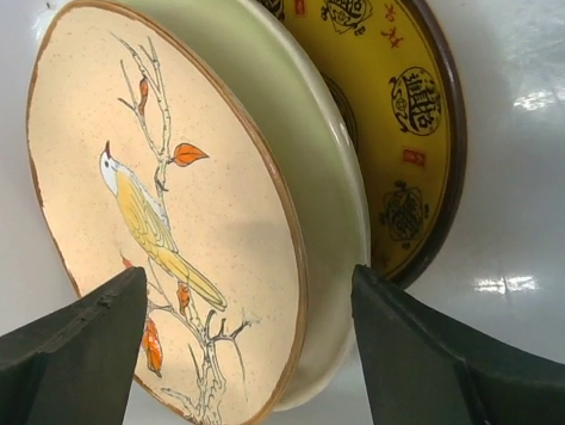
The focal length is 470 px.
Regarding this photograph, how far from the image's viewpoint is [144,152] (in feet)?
0.69

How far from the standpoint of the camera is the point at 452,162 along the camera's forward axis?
0.15 meters

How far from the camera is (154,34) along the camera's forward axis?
0.16m

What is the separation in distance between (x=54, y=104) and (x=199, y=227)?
0.358ft

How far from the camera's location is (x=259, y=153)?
0.15 meters

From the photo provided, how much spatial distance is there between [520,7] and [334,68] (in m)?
0.06

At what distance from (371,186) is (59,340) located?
0.411 feet

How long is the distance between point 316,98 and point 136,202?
12.1cm

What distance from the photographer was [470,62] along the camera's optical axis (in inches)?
6.57

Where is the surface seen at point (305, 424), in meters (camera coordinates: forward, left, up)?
(0.225, -0.011, -0.102)

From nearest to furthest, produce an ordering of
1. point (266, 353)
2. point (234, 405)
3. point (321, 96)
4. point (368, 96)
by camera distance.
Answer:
point (321, 96)
point (368, 96)
point (266, 353)
point (234, 405)

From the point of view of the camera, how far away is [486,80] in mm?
166

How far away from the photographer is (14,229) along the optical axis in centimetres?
26.8

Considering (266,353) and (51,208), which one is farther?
(51,208)

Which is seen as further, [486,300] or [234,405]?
[234,405]

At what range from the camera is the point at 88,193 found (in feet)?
0.85

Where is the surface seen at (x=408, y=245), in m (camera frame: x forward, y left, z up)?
(0.170, -0.045, -0.012)

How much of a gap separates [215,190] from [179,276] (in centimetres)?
6.2

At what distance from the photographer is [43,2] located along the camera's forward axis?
0.901ft

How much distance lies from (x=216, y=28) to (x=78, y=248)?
179 mm

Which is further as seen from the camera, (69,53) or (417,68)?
(69,53)

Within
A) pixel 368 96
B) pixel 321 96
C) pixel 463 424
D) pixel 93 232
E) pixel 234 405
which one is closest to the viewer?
pixel 463 424

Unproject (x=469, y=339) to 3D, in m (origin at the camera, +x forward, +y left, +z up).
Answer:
(0.090, -0.035, -0.024)
